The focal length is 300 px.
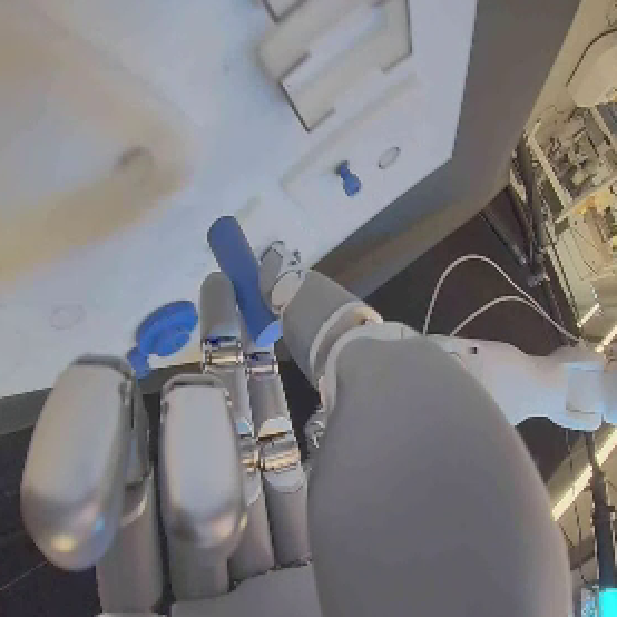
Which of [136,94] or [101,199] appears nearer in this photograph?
[136,94]

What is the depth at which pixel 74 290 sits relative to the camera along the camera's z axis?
16.4 cm

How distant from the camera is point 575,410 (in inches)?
13.65

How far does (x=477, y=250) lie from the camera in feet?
2.300

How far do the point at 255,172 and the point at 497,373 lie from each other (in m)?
0.351

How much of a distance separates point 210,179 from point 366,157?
0.129 metres

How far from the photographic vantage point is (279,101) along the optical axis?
0.157m

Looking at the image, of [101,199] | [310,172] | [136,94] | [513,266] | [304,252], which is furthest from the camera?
[513,266]

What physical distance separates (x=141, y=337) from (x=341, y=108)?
215mm

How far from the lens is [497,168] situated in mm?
461

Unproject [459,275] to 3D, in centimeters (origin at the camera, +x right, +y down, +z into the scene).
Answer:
(37.7, -7.9, 70.6)

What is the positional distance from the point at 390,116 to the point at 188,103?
150mm

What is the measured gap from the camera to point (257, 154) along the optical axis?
0.181 meters

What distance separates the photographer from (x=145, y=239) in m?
0.178

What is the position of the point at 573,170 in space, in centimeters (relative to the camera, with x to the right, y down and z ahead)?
(253.4, -124.5, 221.3)

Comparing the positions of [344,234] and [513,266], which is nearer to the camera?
[344,234]

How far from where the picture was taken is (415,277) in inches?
28.71

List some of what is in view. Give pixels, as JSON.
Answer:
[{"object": "blue peg", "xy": [237, 275]}]
